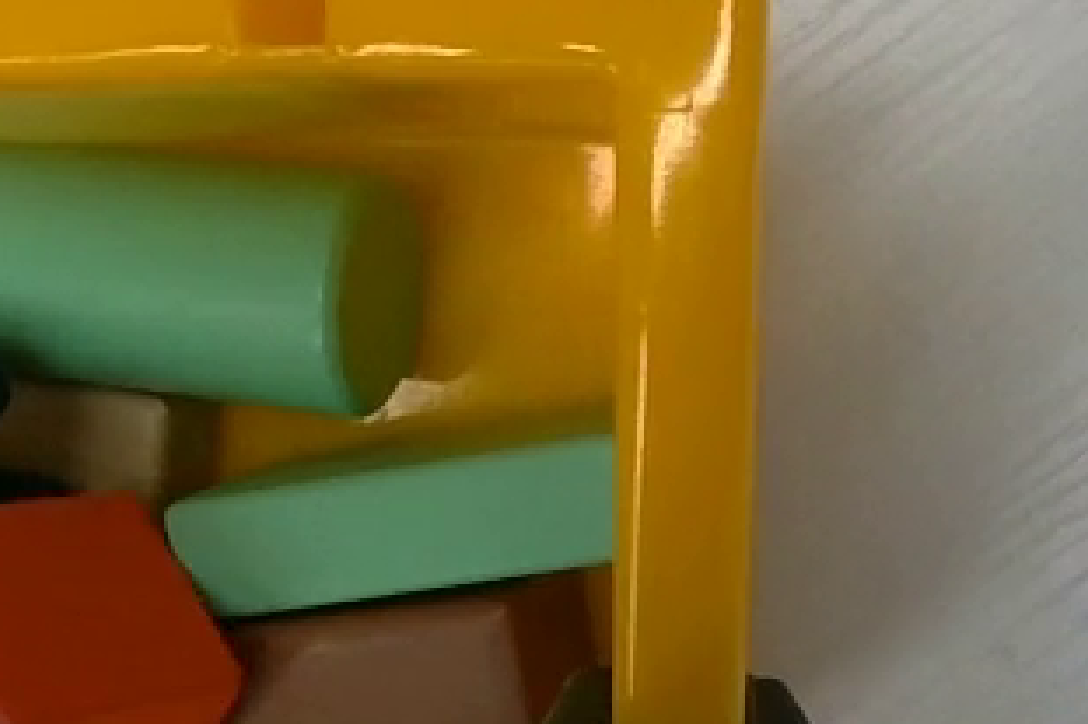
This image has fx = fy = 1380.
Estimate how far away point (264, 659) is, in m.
0.157
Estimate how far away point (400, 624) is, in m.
0.153
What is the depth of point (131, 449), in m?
0.161
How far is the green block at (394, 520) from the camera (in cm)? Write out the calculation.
Real size ≈ 1.5 cm
Edges: (384, 453), (405, 591)
Size in pixels = √((405 − 384)² + (591 − 453)²) = 140 px
Distance from the camera = focal length × real size ÷ size in pixels = 1380 × 1.5 ÷ 140 = 14.8 cm
